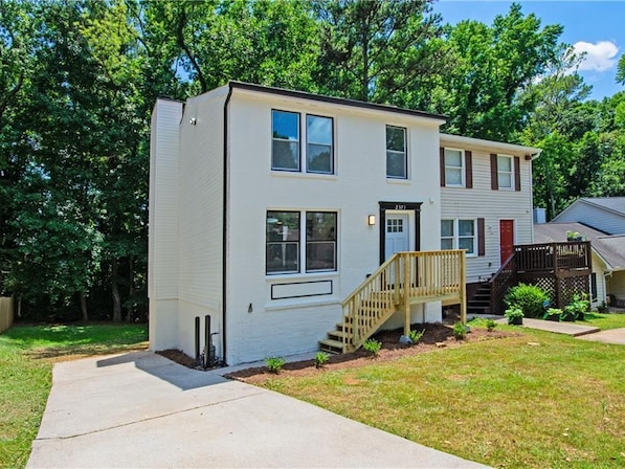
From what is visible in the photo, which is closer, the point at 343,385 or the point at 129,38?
the point at 343,385

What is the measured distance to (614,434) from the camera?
4.75m

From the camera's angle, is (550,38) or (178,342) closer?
(178,342)

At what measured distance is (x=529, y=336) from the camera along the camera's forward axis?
10.7m

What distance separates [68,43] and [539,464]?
22.8 m

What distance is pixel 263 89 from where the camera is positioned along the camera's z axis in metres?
9.90

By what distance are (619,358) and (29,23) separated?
2501 cm

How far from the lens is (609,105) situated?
39.8m

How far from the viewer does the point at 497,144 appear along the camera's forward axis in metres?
17.4

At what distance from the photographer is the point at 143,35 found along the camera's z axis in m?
22.8

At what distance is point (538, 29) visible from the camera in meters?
29.0

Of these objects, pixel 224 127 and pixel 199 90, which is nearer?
pixel 224 127

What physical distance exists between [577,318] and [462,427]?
11688 mm

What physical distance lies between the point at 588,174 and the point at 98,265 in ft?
121

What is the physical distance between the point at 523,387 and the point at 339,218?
590cm

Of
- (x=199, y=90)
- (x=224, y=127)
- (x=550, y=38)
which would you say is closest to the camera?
(x=224, y=127)

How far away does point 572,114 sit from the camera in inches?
1493

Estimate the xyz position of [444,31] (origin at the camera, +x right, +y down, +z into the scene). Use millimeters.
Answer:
(7423, -11408, 24332)

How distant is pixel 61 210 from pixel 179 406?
1604cm

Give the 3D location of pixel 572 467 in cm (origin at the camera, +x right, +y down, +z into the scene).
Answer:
(240, 216, 401)

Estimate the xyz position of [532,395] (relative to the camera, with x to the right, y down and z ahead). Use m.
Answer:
(3.10, 2.27, 6.11)

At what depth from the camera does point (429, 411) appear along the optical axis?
18.1 feet

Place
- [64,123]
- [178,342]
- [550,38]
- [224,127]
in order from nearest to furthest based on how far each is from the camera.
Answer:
[224,127] < [178,342] < [64,123] < [550,38]
